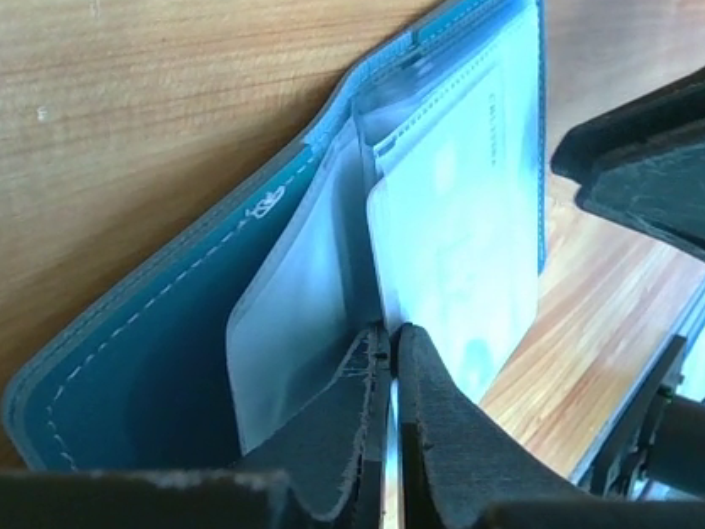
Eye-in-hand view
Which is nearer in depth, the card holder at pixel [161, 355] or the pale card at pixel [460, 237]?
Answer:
The card holder is closer.
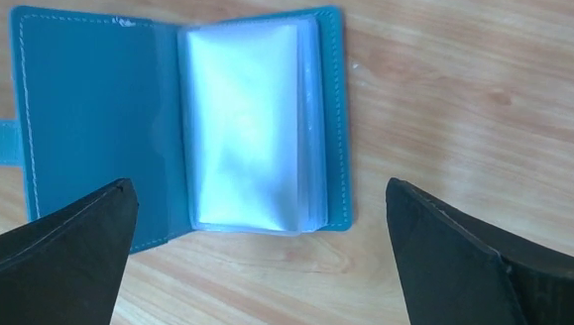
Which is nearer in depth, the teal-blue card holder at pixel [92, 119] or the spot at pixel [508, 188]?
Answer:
The teal-blue card holder at pixel [92, 119] is closer.
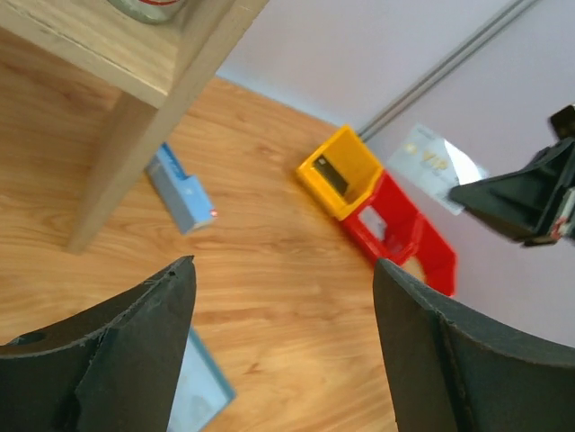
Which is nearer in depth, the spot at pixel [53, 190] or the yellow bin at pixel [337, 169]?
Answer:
The spot at pixel [53, 190] is closer.
